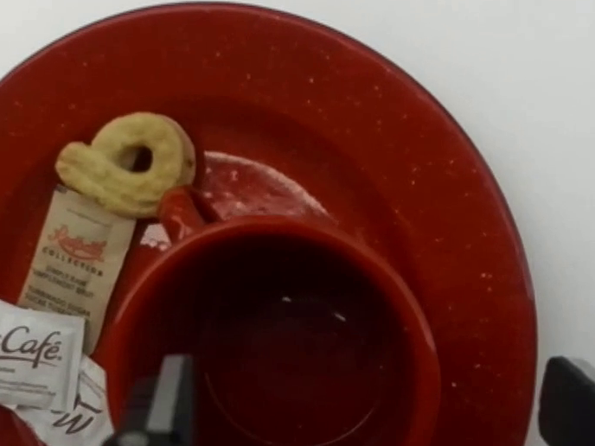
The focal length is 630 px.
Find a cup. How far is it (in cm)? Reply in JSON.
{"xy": [268, 296], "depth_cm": 25.2}
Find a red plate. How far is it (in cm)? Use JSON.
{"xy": [291, 104], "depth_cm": 23.9}
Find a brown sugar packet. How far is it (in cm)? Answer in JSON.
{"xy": [84, 233], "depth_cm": 26.8}
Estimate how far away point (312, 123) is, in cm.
23.7
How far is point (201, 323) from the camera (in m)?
0.252
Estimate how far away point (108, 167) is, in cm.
25.3
